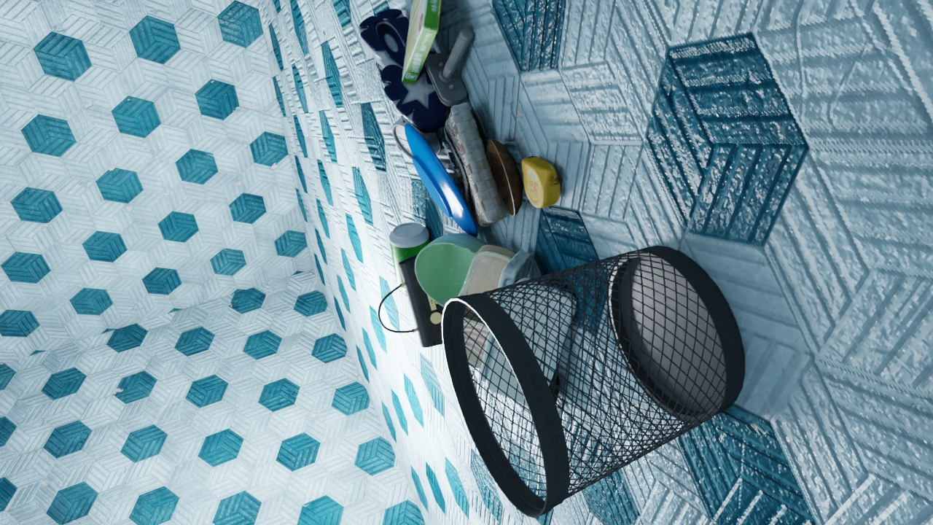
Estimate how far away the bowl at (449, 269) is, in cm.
114.2
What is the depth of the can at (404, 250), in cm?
147.5
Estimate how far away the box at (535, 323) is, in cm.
99.9
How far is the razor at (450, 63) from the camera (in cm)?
99.8
